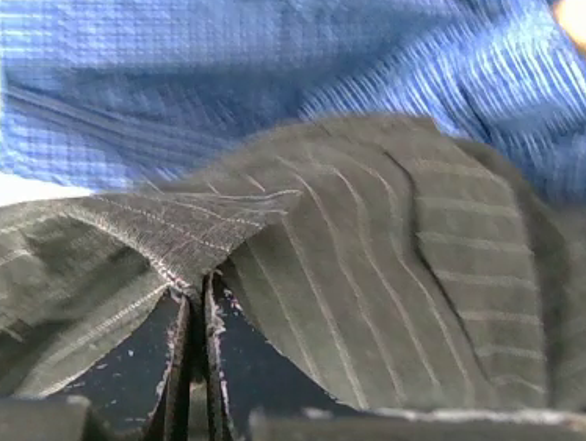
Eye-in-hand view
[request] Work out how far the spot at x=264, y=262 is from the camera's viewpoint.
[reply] 17 cm.
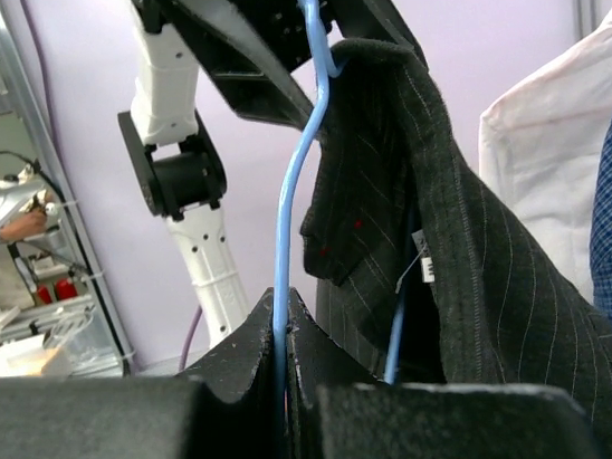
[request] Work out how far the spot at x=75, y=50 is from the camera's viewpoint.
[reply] 71 cm.
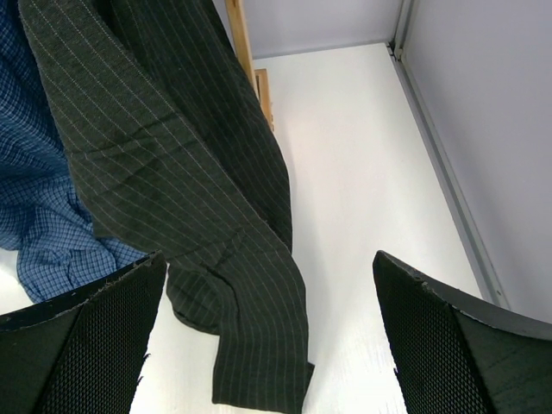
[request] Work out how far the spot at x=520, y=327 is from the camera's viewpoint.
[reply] 7 cm.
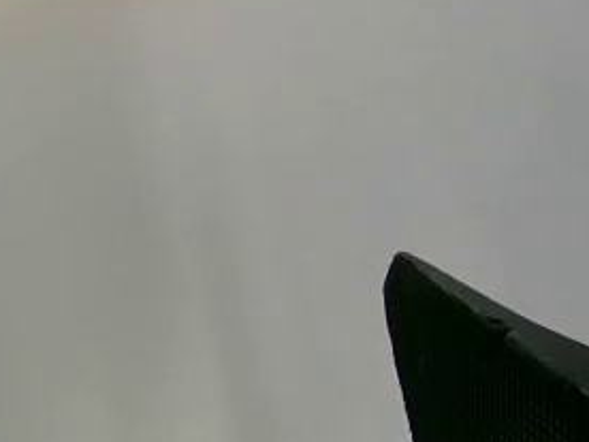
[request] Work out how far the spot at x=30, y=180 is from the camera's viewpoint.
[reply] 45 cm.
